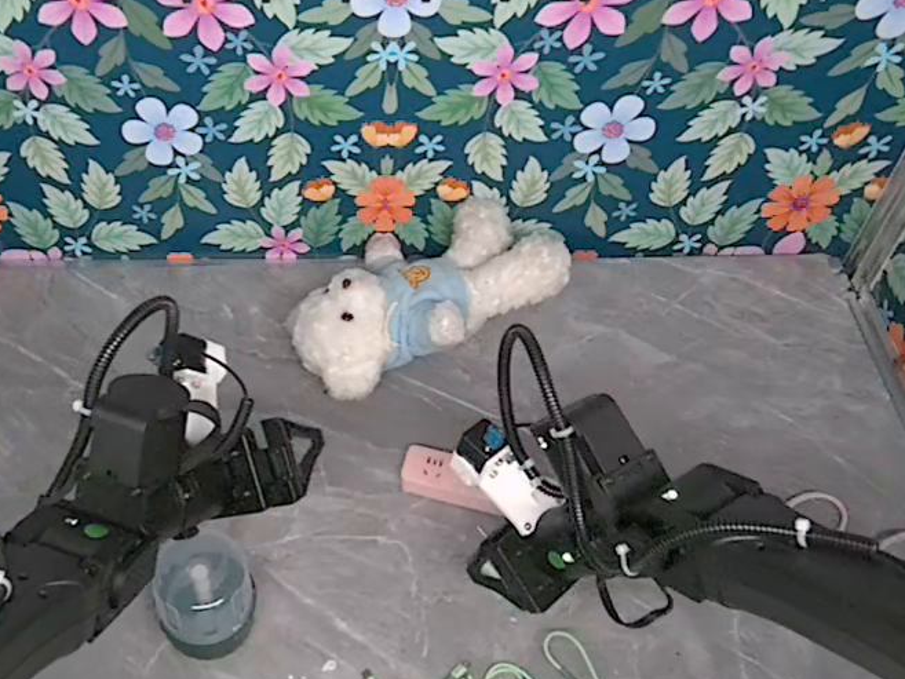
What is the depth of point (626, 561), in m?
0.65
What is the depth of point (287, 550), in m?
0.99
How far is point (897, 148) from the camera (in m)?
1.14
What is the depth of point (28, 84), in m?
1.07
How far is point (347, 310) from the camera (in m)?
1.06
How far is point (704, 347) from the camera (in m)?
1.15
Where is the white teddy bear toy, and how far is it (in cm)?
(350, 325), 106.1 cm
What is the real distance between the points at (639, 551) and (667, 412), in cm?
48.9
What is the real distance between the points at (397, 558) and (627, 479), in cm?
33.7
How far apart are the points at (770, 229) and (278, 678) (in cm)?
80.3
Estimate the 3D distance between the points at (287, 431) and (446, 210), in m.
0.52
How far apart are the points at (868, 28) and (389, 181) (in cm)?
51.5
